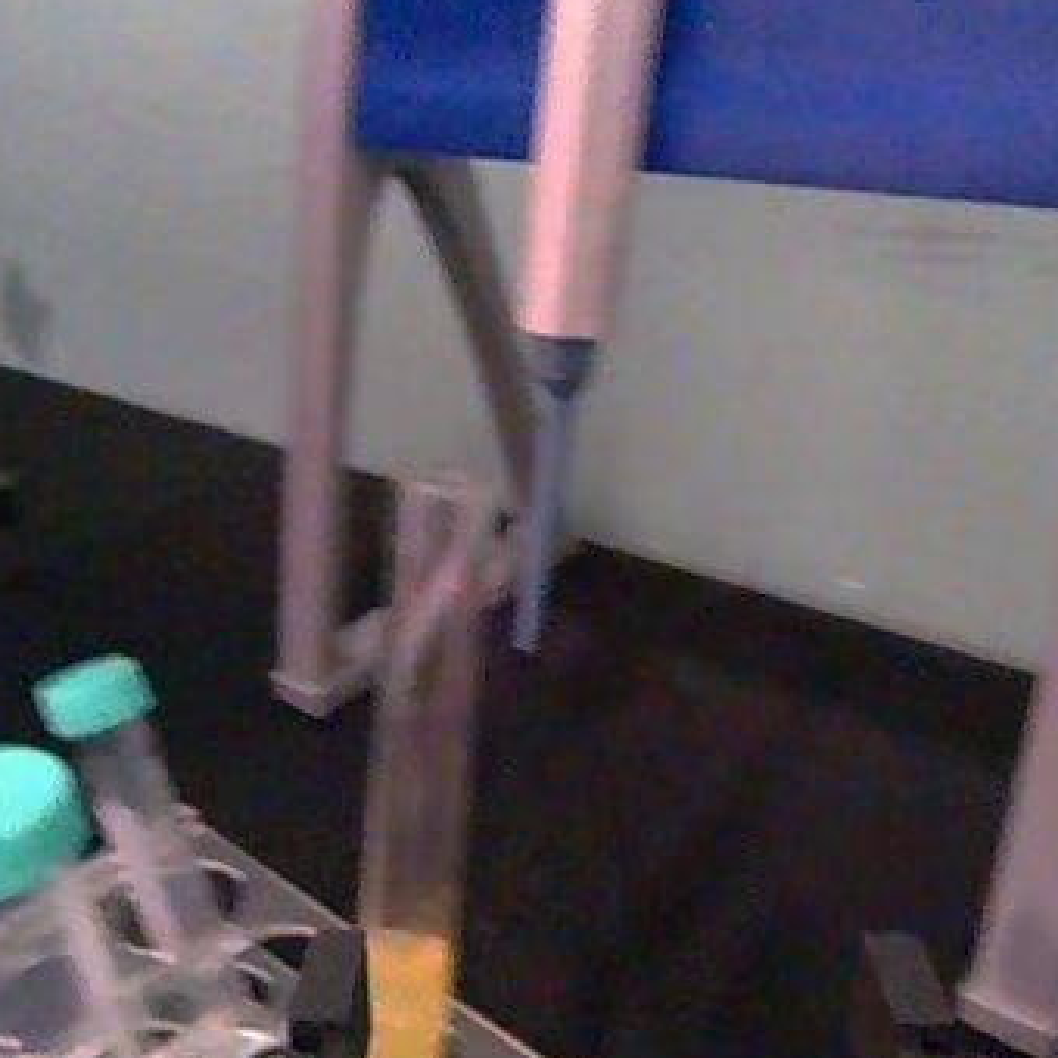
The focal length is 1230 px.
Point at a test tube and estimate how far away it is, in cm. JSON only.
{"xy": [424, 714], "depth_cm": 22.3}
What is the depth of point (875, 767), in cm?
42.3
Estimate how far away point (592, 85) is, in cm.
31.4
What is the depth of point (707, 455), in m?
0.53
